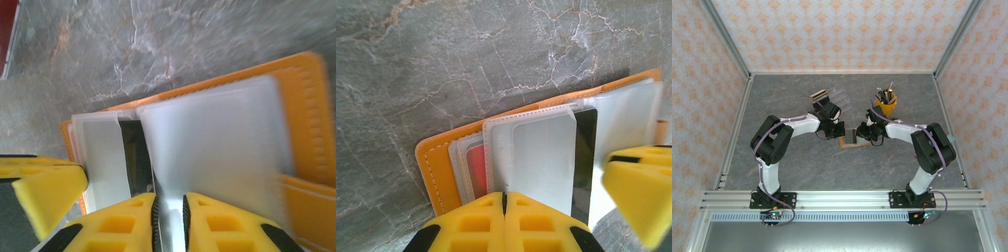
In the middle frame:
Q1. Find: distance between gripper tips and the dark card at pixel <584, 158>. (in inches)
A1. 2.1

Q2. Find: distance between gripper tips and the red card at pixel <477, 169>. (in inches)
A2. 0.8

